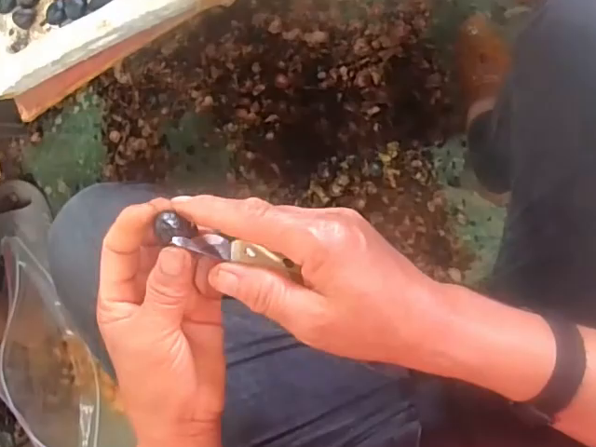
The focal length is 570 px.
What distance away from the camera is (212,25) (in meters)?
0.840

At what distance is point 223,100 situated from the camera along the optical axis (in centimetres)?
86.0

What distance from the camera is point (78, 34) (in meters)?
0.450

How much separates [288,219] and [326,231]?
0.066 ft

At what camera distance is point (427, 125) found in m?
0.805

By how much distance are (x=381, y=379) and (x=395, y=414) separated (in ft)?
0.211

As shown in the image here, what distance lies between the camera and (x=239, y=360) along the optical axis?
442 mm

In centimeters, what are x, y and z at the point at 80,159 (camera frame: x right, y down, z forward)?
(-36.8, -11.3, 92.2)

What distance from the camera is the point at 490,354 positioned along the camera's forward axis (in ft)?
0.922

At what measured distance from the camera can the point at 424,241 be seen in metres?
0.806

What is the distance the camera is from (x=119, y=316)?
30.6 centimetres

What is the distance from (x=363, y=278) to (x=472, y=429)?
0.544 ft

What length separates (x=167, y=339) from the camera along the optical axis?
297 mm

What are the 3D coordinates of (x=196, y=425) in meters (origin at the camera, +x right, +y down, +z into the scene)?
(-0.059, 0.118, 0.318)

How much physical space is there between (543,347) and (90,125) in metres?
0.821

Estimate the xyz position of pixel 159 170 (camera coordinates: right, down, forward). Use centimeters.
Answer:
(-22.0, -8.6, 89.3)
